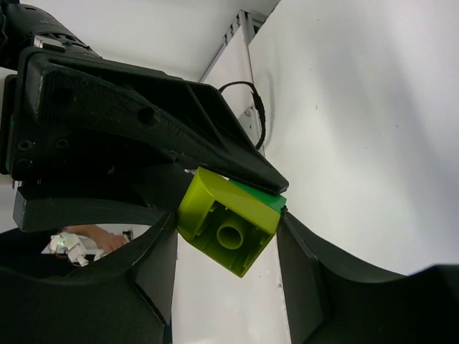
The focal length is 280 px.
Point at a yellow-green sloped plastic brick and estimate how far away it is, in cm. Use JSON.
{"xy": [224, 221], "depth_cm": 13.4}
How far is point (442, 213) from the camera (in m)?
0.251
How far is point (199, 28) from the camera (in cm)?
66.9
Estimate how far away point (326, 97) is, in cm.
38.5
